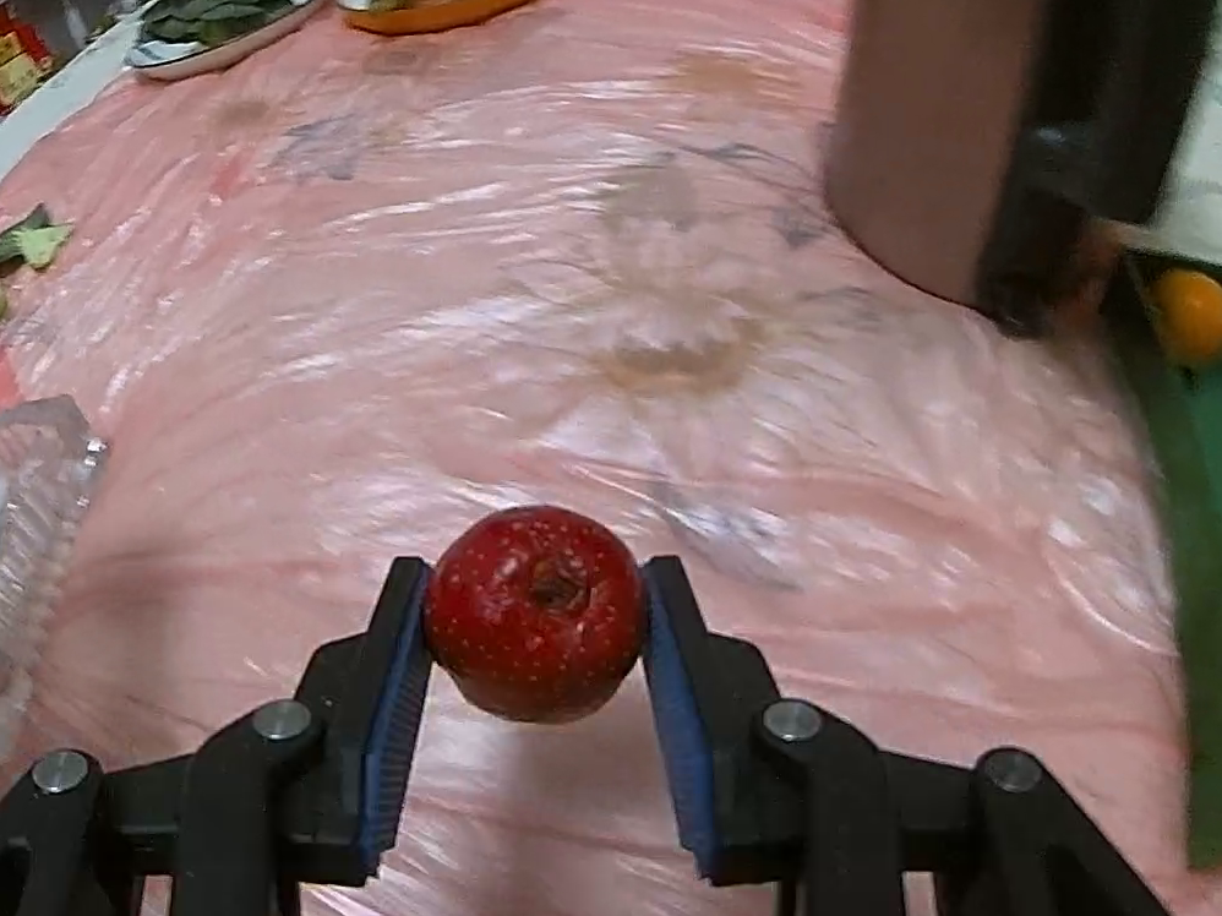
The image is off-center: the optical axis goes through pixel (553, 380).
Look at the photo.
Roughly where is the red apple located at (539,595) relative to the camera, in millimetres? Use x right, y down, z forward for the axes and give x, y, z.
(0, 29, 98)
